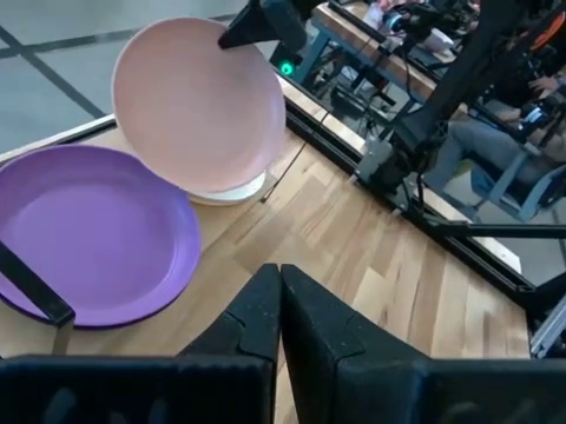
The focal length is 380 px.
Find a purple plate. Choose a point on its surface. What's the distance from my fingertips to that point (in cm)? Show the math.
Where the fingertips would meet: at (283, 281), depth ≈ 11.0 cm
Purple plate: at (97, 223), depth ≈ 39.4 cm
Ahead = object depth - fingertip depth = 39.4 - 11.0 = 28.4 cm
Right of the fingertips ≈ -16.6 cm
Down from the fingertips ≈ -1.0 cm
Total distance = √(ahead² + right² + down²) = √(28.4² + (-16.6)² + (-1.0)²) = 32.9 cm
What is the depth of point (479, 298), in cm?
69.1
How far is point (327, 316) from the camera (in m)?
0.072
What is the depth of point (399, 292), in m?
0.602
